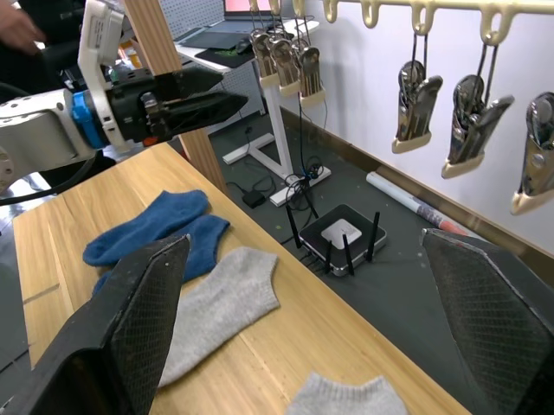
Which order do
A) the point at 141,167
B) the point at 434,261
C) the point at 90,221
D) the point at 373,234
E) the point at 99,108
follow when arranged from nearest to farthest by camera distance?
the point at 434,261 < the point at 99,108 < the point at 90,221 < the point at 141,167 < the point at 373,234

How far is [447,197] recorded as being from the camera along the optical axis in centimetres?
115.1

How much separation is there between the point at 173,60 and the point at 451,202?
0.986 metres

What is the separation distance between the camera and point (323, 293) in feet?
1.168

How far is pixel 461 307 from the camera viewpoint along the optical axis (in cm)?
8.4

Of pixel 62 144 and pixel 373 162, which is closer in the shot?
pixel 62 144

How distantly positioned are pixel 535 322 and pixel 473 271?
0.019 meters

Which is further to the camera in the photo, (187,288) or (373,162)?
(373,162)

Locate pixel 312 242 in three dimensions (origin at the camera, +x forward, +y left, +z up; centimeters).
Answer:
(114.3, -11.2, -12.1)

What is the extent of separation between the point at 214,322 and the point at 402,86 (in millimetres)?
276

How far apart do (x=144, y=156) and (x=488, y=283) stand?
681 mm

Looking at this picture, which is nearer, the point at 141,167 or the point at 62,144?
the point at 62,144

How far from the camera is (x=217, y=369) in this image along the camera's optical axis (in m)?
0.319

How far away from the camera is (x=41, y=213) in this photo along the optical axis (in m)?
0.587

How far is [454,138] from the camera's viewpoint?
9.65 inches

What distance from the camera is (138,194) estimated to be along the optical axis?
56.7 centimetres

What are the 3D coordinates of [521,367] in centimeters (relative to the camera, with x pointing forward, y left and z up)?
(6.4, -4.6, -3.1)

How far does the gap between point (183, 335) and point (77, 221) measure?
32.9 cm

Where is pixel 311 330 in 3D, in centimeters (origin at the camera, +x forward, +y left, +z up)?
(32.8, -3.1, -12.1)

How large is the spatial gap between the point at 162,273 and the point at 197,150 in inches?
21.90

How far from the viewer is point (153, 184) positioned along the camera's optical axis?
0.581 metres

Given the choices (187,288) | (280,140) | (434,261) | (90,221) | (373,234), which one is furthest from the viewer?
(280,140)

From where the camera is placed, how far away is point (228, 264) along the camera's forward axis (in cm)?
40.0
